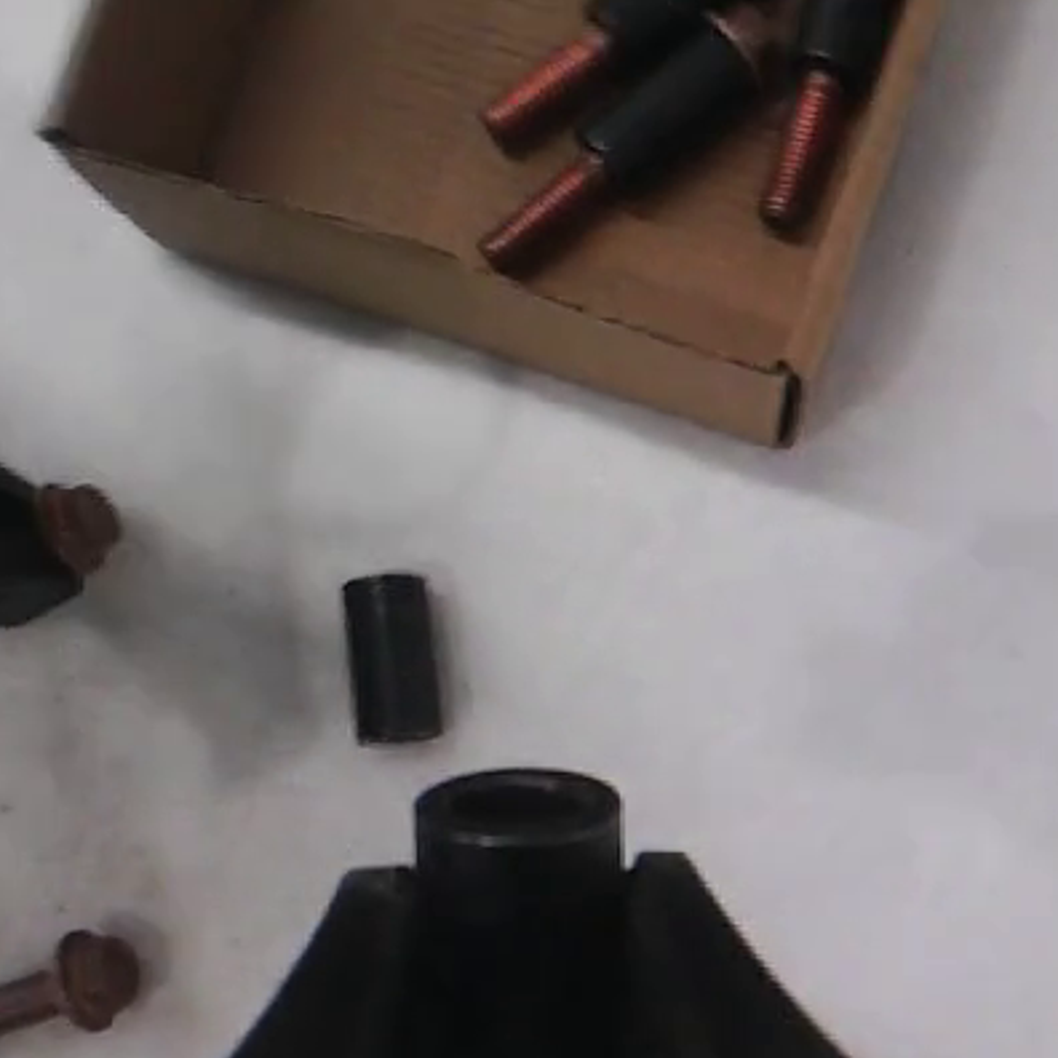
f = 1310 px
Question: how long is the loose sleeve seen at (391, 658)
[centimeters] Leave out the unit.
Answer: 3.3

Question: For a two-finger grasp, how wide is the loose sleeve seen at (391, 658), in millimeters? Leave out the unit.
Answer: 18

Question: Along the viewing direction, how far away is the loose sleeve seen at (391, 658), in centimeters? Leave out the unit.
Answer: 25.8

